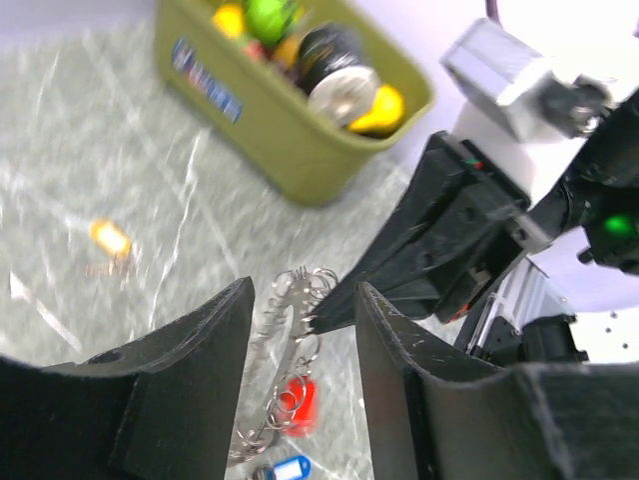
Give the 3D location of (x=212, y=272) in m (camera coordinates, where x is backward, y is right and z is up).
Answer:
(-0.469, -0.127, -0.036)

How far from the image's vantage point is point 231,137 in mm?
547

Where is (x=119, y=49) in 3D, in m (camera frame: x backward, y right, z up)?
(-0.576, -0.297, 0.287)

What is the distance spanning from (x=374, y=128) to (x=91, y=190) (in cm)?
40.3

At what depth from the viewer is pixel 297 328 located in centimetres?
24.1

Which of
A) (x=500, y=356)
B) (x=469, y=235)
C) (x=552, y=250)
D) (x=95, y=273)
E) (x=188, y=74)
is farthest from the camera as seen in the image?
(x=552, y=250)

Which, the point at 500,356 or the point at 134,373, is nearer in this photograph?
the point at 134,373

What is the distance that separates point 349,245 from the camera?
58.9cm

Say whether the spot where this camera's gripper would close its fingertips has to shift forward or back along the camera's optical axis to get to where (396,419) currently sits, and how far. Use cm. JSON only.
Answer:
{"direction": "back", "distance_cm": 8.0}

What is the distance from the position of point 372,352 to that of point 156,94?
58.2 centimetres

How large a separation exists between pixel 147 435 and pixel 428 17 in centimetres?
73.8

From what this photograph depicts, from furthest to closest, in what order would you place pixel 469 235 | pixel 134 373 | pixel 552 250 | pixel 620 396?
pixel 552 250, pixel 469 235, pixel 134 373, pixel 620 396

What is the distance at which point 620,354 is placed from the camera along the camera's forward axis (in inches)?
16.96

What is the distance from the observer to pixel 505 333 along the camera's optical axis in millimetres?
633

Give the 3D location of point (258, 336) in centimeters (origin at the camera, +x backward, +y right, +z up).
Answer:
(-45.5, -7.0, -10.9)

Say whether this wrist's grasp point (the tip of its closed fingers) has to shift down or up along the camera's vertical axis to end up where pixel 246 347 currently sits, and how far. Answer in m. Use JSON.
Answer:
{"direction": "down", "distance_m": 0.019}

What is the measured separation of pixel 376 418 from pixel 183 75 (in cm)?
54.2

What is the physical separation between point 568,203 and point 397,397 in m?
0.21

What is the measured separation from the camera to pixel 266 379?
43.4cm

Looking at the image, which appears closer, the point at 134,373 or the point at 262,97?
the point at 134,373

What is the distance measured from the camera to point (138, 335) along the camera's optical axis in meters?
0.40

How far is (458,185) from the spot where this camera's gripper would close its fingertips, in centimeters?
10.0

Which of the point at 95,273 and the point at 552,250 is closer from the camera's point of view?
the point at 95,273

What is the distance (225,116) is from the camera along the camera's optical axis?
0.52 m

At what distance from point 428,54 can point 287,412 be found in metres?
0.64

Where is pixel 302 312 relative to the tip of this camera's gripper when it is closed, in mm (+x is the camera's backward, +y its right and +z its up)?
(-94, -4, -26)

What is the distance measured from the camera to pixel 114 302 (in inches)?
15.89
